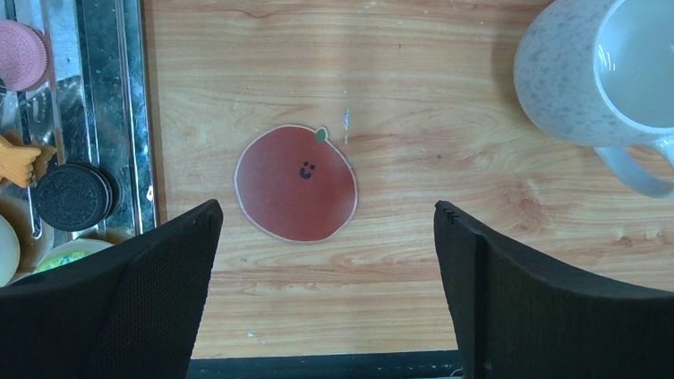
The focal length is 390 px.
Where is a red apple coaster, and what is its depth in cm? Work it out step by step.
Pixel: (295, 182)
Endpoints: (261, 135), (328, 237)
Apparent size = √((328 − 261)² + (237 − 135)²) = 122 px
True size ≈ 8.7 cm
Distance = focal length × true size / apparent size = 390 × 8.7 / 122 = 27.8 cm
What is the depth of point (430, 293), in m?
0.290
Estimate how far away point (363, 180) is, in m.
0.276
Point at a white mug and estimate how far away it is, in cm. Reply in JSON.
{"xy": [631, 56], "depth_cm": 24.8}
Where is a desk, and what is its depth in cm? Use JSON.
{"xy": [469, 30], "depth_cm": 26.6}
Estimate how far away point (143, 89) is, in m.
0.257
